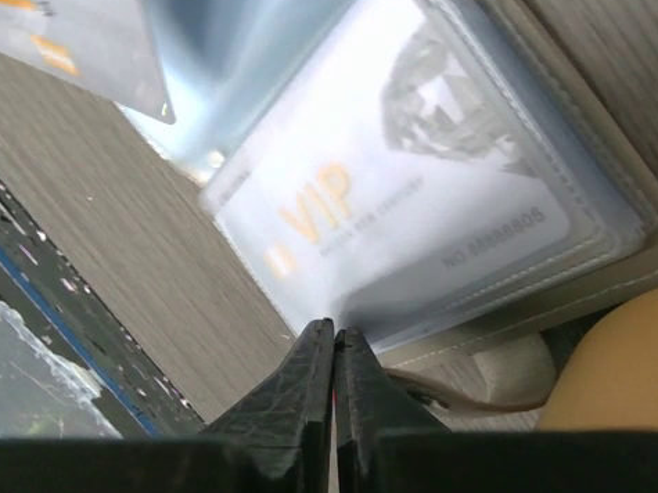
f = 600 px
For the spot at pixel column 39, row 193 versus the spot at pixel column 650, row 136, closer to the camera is the spot at pixel column 650, row 136.
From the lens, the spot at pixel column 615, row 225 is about 3.9 inches away.
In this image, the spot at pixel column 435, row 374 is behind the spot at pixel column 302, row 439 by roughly 3.2 inches.
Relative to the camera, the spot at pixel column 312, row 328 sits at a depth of 5.4 inches.
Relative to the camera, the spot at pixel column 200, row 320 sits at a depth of 9.1 inches.
